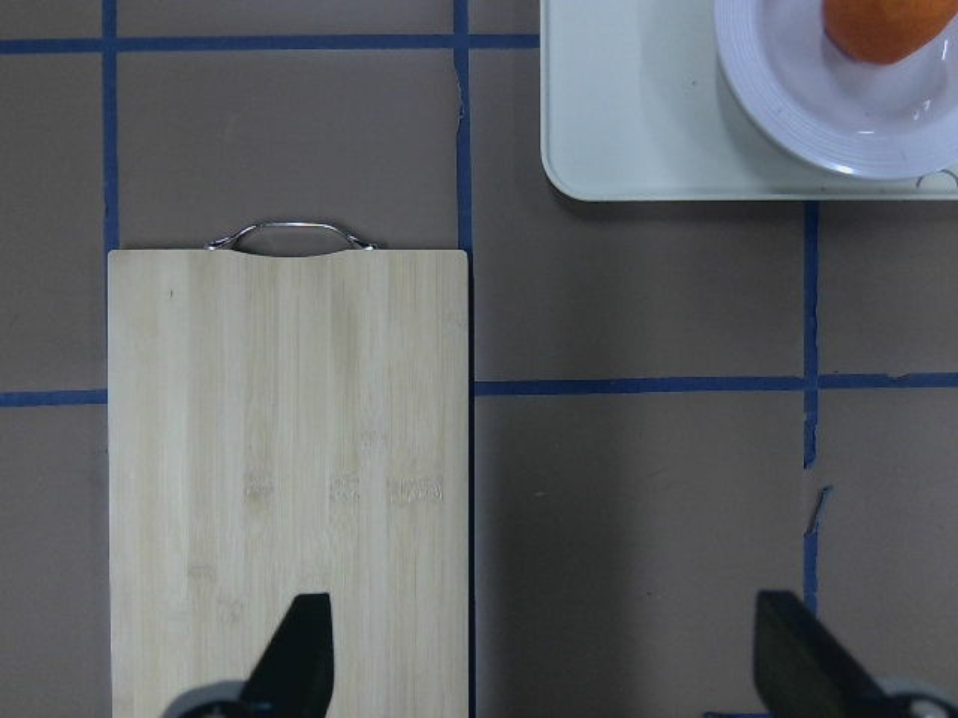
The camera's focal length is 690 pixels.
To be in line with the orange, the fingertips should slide 23.2 centimetres right.
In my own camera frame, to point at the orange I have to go up.
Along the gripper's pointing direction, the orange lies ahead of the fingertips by 28.9 centimetres.
